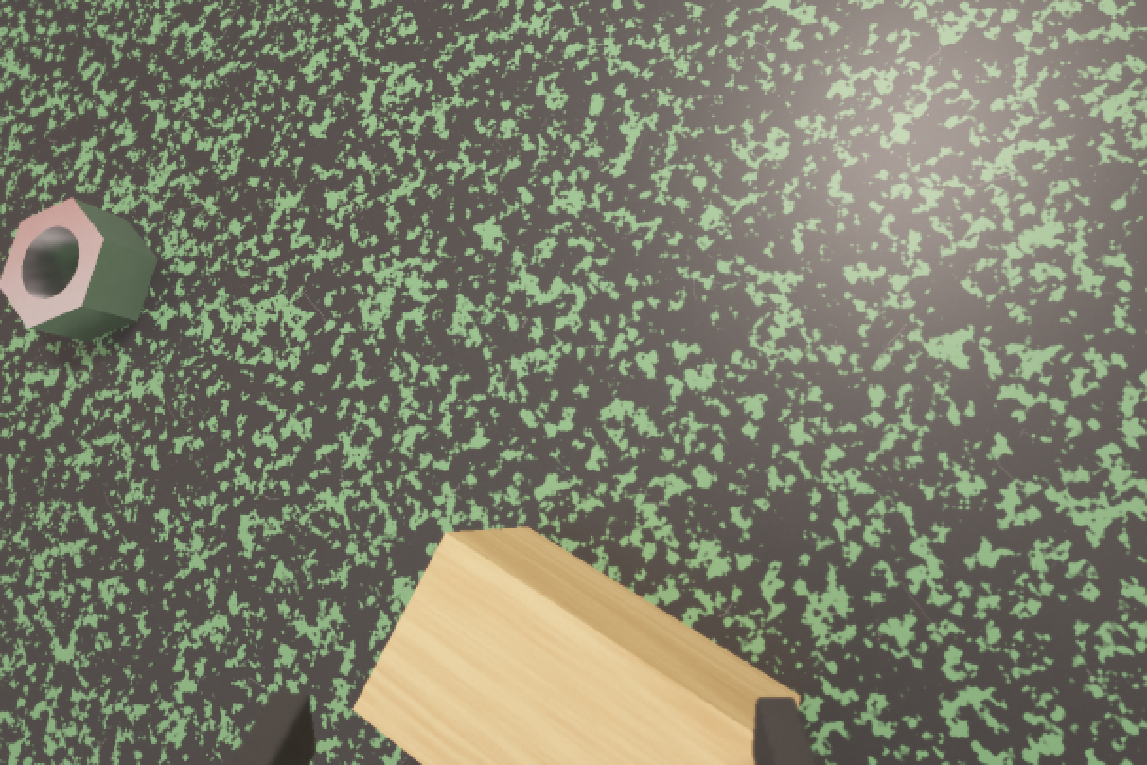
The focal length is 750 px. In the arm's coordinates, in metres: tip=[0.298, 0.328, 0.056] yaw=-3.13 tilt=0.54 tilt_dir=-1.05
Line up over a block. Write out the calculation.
Block: at (564, 693)
Where the gripper would land: (605, 669)
Error right in the image ~ -0.008 m
Error up in the image ~ -0.005 m
Image right, in the arm's axes = (cos(yaw), sin(yaw)) = (cos(-3.13), sin(-3.13)) = (-1.000, -0.012)
Image up, in the arm's axes = (-sin(yaw), cos(yaw)) = (0.012, -1.000)
Move = error right * image right + error up * image up = -0.008 * (-1.000, -0.012) + (-0.005) * (0.012, -1.000) = (0.008, 0.005) m
Target = tip + move = (0.298, 0.328) + (0.008, 0.005) = (0.306, 0.333) m
Length of the move = sqrt(0.008**2 + 0.005**2) = 0.009 m
Lined up before moving (within 0.02 m)? 0.009 < 0.02, so yes
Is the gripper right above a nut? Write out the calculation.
Nut: at (97, 281)
Where the gripper would land: (605, 669)
Error right in the image ~ -0.176 m
Error up in the image ~ 0.100 m
Image right, in the arm's axes = (cos(yaw), sin(yaw)) = (cos(-3.13), sin(-3.13)) = (-1.000, -0.012)
Image up, in the arm's axes = (-sin(yaw), cos(yaw)) = (0.012, -1.000)
Move = error right * image right + error up * image up = -0.176 * (-1.000, -0.012) + 0.100 * (0.012, -1.000) = (0.177, -0.098) m
Target = tip + move = (0.298, 0.328) + (0.177, -0.098) = (0.475, 0.230) m
Length of the move = sqrt(0.177**2 + (-0.098)**2) = 0.202 m
Lined up (within 0.02 m)? 0.202 >= 0.02, so no
